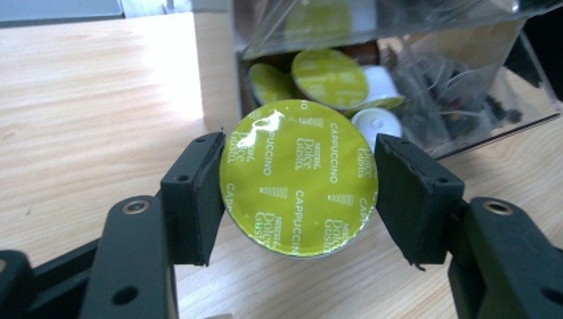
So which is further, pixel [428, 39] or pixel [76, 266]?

That's pixel [428, 39].

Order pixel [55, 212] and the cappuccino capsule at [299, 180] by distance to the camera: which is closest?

The cappuccino capsule at [299, 180] is the nearer one.

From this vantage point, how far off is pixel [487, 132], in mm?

233mm, roughly.

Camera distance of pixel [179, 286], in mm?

The depth is 192mm.

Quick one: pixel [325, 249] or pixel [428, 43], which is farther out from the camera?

I think pixel [428, 43].

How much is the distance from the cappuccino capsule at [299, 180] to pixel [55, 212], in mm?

Somewhere around 220mm.

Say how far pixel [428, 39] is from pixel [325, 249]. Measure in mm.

It comes to 281mm.

